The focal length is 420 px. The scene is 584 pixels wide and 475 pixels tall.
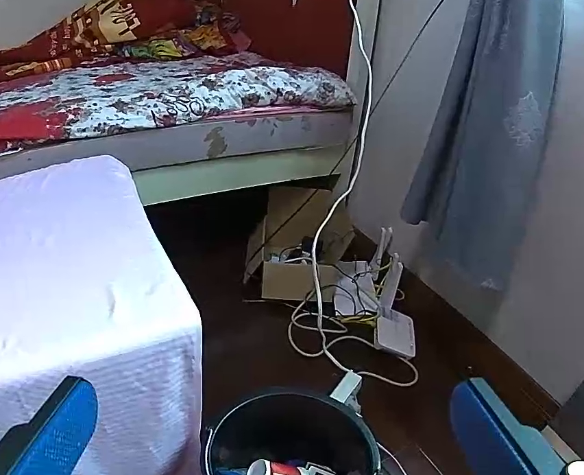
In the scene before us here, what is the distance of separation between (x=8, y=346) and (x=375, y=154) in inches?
42.90

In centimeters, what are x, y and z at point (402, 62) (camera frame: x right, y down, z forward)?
(30.6, -48.0, 106.2)

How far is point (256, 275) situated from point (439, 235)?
53.2 cm

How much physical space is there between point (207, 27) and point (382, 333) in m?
1.371

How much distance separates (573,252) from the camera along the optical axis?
0.754 metres

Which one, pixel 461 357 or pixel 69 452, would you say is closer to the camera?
pixel 69 452

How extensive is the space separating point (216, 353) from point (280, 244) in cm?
45.2

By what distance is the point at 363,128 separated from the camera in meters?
1.217

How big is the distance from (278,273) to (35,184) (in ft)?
2.144

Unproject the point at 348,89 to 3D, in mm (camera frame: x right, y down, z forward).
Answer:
(164, -424, 1153)

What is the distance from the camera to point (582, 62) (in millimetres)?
644

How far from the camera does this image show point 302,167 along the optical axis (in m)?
1.220

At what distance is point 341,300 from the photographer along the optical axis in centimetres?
113.1

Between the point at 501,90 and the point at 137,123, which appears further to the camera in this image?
the point at 137,123

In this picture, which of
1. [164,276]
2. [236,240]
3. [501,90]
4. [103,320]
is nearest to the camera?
[103,320]

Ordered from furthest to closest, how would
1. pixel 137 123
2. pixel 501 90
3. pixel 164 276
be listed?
pixel 137 123
pixel 501 90
pixel 164 276

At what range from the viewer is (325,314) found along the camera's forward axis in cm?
111.5

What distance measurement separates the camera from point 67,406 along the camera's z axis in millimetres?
89

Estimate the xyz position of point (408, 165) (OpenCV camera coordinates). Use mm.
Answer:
(323, -200, 1131)

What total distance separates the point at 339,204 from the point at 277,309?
1.256 feet

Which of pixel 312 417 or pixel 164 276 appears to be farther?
pixel 312 417

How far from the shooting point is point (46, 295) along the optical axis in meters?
0.443

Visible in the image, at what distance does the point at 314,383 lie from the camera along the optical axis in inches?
36.36
